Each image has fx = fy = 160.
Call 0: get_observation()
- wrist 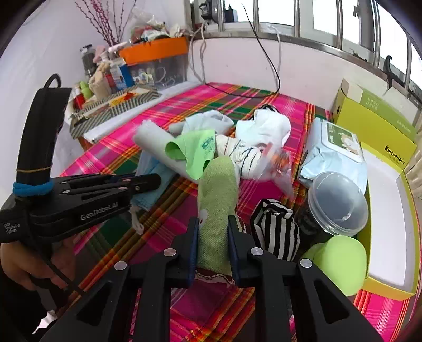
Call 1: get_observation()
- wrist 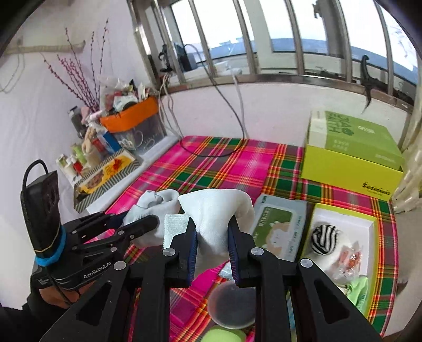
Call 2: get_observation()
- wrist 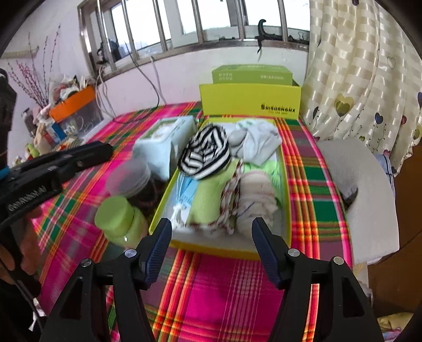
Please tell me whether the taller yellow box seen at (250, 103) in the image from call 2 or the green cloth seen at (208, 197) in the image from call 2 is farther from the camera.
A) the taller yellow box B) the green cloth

A

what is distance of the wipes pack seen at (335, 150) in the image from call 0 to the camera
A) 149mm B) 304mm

A

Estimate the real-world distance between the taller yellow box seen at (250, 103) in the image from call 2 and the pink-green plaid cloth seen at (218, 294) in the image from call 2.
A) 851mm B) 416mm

B

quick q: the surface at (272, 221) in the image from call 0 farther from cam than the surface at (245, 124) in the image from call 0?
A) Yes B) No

B

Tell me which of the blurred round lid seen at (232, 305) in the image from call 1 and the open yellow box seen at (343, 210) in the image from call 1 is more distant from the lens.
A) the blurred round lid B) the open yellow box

B

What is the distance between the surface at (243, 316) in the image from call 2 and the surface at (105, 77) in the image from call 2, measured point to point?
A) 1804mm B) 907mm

B

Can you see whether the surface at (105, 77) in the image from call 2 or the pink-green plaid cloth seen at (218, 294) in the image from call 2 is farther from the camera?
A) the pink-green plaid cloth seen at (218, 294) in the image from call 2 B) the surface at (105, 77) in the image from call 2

B

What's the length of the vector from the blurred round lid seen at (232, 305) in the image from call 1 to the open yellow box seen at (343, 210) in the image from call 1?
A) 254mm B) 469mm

A

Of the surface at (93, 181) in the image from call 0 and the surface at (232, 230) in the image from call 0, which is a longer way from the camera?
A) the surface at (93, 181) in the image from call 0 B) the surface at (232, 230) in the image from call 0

A

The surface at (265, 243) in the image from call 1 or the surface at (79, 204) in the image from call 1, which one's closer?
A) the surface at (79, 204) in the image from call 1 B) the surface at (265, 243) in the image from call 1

B

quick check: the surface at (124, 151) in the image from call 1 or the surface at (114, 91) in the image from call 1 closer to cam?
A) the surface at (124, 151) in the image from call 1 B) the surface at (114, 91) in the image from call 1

B

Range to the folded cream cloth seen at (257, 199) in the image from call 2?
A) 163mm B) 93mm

A

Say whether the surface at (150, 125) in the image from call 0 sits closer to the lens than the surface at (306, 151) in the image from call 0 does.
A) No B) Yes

B

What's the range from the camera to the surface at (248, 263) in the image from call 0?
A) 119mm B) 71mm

B

